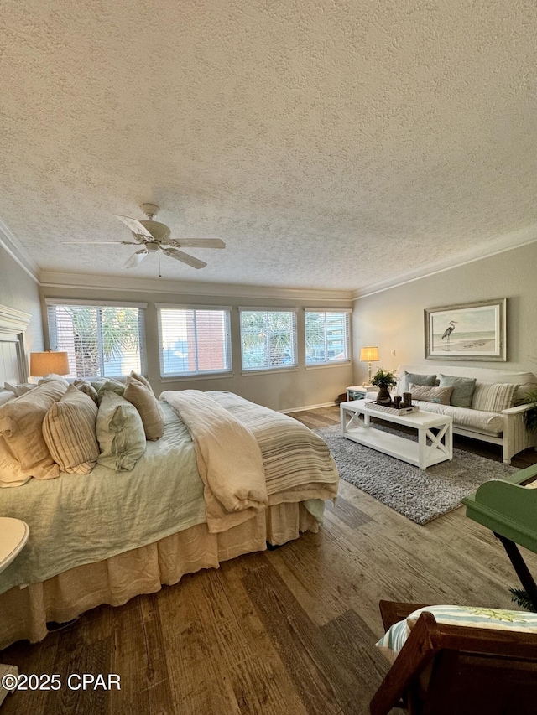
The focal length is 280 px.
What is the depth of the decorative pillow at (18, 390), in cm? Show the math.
Edge pixels: (4, 385), (35, 386)
True size: about 22.8 cm
Size in the image = sqrt((35 - 4)^2 + (386 - 385)^2) = 31 px
Distance = focal length * true size / size in the image = 280 * 22.8 / 31 = 205.9 cm
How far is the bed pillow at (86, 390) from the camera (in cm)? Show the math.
Edge pixels: (74, 380), (98, 402)
True size: about 25.1 cm
Size in the image = sqrt((98 - 74)^2 + (402 - 380)^2) = 33 px
Distance = focal length * true size / size in the image = 280 * 25.1 / 33 = 213.0 cm
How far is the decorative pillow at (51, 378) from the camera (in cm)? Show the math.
Edge pixels: (38, 380), (69, 383)
True size: about 27.4 cm
Size in the image = sqrt((69 - 38)^2 + (383 - 380)^2) = 31 px
Distance = focal length * true size / size in the image = 280 * 27.4 / 31 = 247.5 cm
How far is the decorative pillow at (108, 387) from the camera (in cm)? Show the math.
Edge pixels: (96, 393), (124, 383)
True size: about 22.7 cm
Size in the image = sqrt((124 - 96)^2 + (393 - 383)^2) = 30 px
Distance = focal length * true size / size in the image = 280 * 22.7 / 30 = 211.9 cm
